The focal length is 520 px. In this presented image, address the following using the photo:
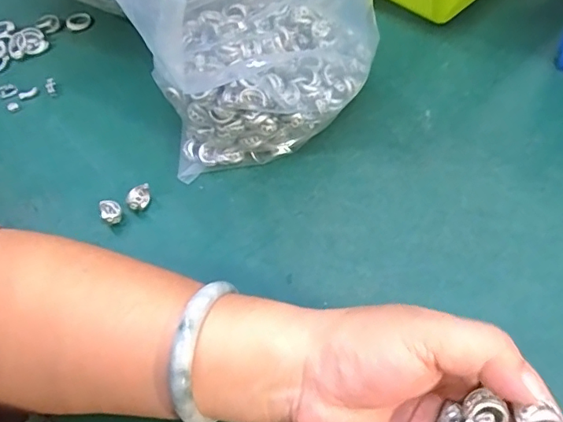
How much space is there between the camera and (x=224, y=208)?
14.20 inches

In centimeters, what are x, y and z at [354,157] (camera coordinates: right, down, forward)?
(5.4, -3.9, 37.8)

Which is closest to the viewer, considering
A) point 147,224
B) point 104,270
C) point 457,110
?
point 104,270

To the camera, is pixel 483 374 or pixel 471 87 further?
pixel 471 87

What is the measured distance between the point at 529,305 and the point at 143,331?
21.8 centimetres

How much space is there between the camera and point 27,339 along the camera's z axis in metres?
0.24

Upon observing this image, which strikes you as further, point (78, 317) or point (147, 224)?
point (147, 224)

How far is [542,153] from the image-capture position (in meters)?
0.36

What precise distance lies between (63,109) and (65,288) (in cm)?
22.7

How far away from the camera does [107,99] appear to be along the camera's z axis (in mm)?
430

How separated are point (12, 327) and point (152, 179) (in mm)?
156

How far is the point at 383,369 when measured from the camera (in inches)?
7.87

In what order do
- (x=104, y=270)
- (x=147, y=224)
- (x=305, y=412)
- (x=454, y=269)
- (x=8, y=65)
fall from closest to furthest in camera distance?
(x=305, y=412), (x=104, y=270), (x=454, y=269), (x=147, y=224), (x=8, y=65)

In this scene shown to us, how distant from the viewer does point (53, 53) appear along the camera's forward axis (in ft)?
1.54

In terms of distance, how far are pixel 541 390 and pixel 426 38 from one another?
13.06 inches

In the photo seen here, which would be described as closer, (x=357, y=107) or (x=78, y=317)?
(x=78, y=317)

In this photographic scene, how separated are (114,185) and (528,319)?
0.28 metres

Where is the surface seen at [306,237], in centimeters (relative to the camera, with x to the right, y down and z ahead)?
(1.7, 1.8, 34.4)

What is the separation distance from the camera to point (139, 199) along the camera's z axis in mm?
362

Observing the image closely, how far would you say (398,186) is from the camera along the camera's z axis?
36.1 cm

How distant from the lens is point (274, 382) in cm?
22.4

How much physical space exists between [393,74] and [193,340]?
0.29m

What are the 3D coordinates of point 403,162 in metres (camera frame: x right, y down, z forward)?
(0.088, -0.035, 0.371)
